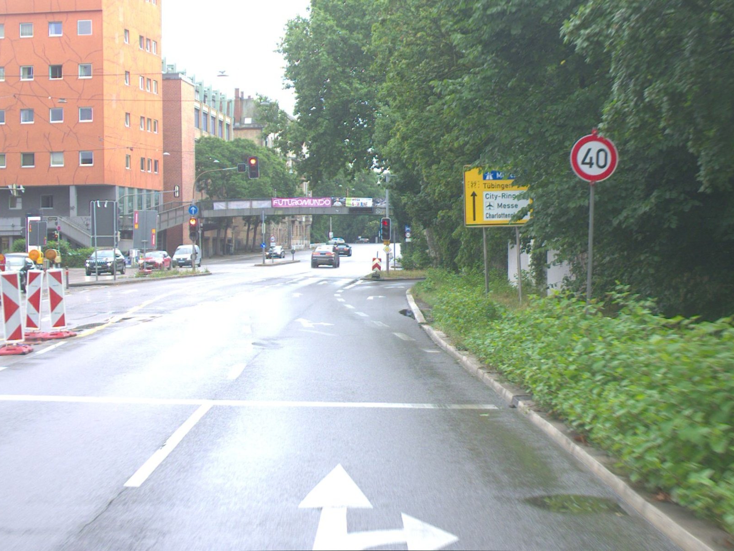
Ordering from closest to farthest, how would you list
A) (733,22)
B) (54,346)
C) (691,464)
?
(691,464) < (733,22) < (54,346)

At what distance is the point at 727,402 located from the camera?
9110mm

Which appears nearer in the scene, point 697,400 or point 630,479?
point 697,400

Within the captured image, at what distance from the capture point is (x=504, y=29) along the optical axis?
24939 millimetres

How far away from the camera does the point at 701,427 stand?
9012mm

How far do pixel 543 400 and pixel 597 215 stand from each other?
9.06 metres

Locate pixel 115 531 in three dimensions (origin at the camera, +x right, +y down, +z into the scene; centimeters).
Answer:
(-143, 145, 899)

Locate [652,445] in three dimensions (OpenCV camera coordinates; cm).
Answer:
(172, 101, 946)

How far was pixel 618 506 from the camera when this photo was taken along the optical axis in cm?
1166

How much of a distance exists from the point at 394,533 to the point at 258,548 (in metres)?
0.97

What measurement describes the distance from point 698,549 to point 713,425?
2.66 feet

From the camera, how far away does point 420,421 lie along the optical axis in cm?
1525

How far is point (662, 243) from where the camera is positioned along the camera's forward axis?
28025 millimetres

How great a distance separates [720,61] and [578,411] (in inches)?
179

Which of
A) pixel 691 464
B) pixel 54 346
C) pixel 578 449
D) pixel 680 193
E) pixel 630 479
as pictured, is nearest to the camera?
pixel 691 464

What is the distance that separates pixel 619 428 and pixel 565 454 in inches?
57.3

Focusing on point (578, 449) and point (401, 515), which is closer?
point (401, 515)

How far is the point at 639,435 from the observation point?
1050cm

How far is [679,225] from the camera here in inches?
956

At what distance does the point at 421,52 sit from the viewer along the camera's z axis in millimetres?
39103

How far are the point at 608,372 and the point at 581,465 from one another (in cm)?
74

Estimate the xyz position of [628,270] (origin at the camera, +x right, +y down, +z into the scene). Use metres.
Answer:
(5.47, -0.11, 32.85)

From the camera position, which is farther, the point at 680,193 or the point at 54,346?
the point at 54,346
